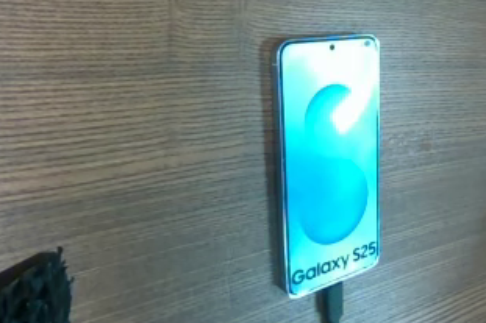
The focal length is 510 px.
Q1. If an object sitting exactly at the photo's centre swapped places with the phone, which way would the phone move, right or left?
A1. left

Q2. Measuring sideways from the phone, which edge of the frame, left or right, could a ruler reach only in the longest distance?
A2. left

